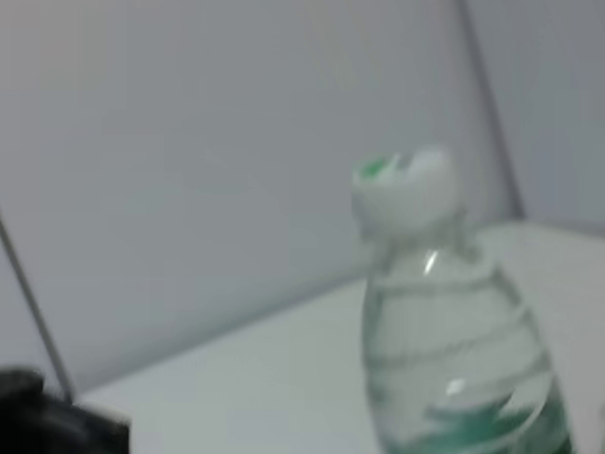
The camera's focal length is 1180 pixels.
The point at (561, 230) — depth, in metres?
About 0.839 m
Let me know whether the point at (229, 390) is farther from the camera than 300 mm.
Yes
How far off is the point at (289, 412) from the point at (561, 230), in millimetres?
About 279 mm
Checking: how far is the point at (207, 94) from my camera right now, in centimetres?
About 81.9 cm
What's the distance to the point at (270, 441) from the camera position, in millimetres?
About 631 mm
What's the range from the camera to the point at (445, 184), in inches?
About 13.5 in
